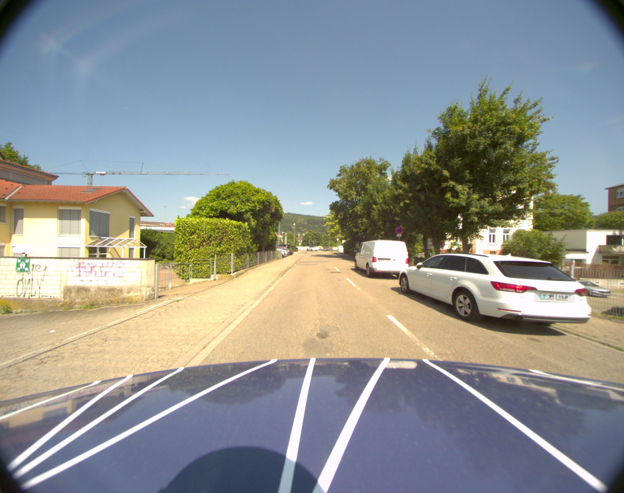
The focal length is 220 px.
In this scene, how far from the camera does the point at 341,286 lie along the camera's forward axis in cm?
1052

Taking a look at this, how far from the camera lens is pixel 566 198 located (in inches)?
2221

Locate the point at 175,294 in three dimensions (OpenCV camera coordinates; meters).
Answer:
(-5.22, 1.73, 8.33)

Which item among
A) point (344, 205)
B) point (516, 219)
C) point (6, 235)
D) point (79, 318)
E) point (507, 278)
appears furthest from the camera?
point (344, 205)

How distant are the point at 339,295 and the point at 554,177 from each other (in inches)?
402

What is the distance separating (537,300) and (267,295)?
6816 mm

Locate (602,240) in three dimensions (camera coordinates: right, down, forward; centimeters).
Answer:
(3788, -106, 2871)

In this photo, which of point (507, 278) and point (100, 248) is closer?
point (507, 278)

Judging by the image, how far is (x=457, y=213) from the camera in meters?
9.94

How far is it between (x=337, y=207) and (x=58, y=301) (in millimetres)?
28518

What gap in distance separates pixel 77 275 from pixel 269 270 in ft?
30.2

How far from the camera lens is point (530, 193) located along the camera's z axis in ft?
28.9

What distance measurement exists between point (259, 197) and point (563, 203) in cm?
7884

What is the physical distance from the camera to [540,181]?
9.23 m

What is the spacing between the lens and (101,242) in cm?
1990

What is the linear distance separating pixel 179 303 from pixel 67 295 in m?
2.85

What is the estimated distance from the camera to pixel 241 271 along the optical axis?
12.0 m

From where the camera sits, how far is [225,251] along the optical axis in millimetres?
10230

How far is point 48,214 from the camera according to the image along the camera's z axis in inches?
729

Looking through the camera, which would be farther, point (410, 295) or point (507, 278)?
point (410, 295)

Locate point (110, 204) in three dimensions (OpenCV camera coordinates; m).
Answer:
(-19.20, -4.23, 20.75)

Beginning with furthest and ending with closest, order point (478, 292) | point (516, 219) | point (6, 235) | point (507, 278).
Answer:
1. point (6, 235)
2. point (516, 219)
3. point (478, 292)
4. point (507, 278)
